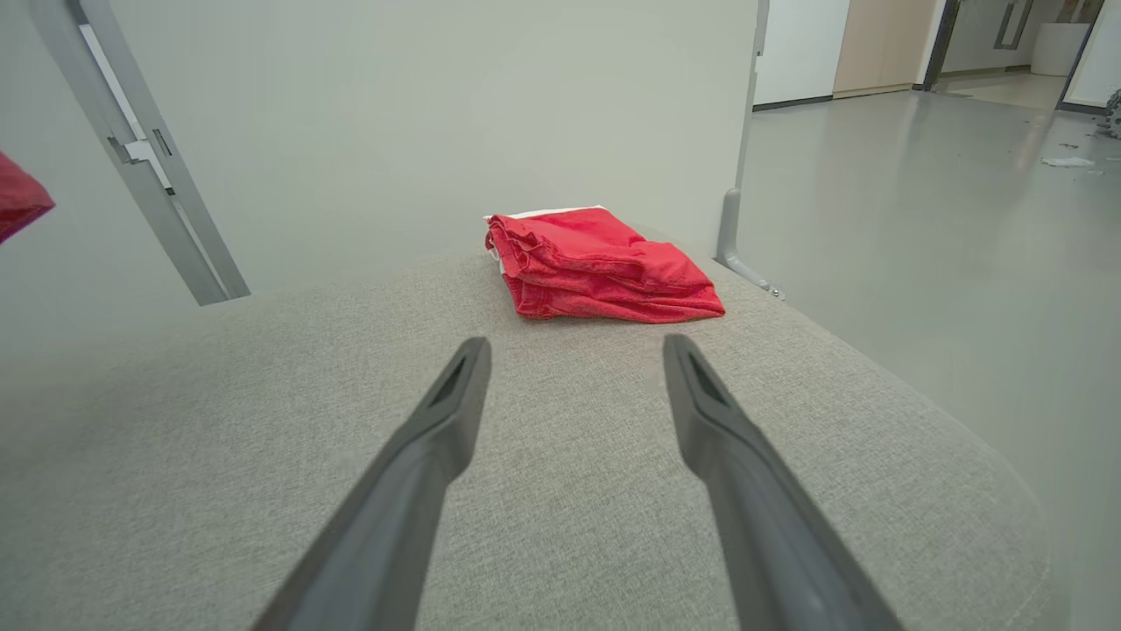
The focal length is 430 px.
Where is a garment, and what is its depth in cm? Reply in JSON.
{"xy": [585, 270], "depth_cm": 30.6}
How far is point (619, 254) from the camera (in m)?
0.315
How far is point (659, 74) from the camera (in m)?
0.764
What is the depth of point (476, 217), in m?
0.766
